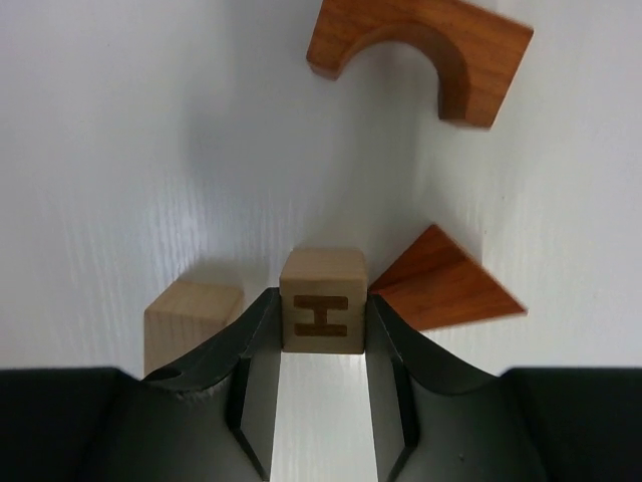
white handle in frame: 0
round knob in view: 0
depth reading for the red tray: Not visible
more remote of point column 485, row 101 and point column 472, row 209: Point column 472, row 209
